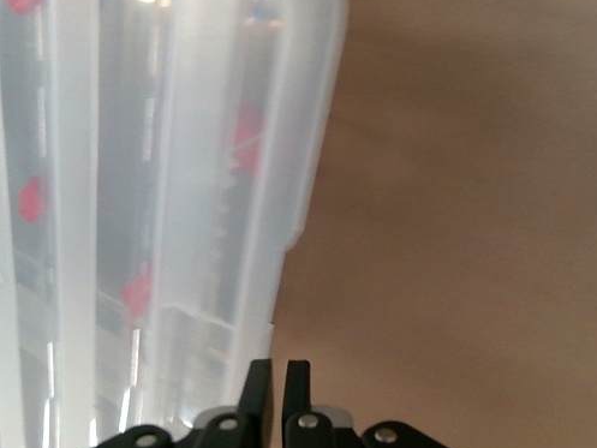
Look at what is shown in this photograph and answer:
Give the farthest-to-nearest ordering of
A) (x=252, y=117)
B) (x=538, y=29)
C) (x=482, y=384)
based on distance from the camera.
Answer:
(x=482, y=384), (x=538, y=29), (x=252, y=117)

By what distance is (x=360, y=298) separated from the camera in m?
0.365

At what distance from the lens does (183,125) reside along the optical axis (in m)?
0.249

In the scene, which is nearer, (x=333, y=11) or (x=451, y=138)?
(x=333, y=11)

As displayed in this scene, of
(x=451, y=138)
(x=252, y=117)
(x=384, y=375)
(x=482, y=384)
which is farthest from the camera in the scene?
(x=384, y=375)

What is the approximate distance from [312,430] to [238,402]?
27mm

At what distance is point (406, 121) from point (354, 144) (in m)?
0.040

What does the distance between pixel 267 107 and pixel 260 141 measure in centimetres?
1.6

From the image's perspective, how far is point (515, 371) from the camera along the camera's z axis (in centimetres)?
32.4

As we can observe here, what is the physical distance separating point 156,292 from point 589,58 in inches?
11.26

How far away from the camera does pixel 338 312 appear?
378 mm

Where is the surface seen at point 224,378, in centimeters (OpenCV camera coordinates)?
(-4.1, 8.5, 25.7)

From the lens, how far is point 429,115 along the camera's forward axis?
0.299m

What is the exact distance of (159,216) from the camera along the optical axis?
277 millimetres

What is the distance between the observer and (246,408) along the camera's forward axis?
0.128 metres

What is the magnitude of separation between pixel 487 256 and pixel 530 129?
0.087 meters

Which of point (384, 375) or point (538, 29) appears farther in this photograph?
point (384, 375)

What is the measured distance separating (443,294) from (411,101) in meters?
0.138

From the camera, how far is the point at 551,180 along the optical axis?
0.278 meters

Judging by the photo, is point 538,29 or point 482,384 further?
point 482,384

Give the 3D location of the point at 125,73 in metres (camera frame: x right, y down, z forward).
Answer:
(-0.099, -0.086, 0.265)

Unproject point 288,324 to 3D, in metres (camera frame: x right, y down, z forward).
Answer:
(-0.008, 0.088, 0.406)

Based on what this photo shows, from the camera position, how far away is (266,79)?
0.217 metres
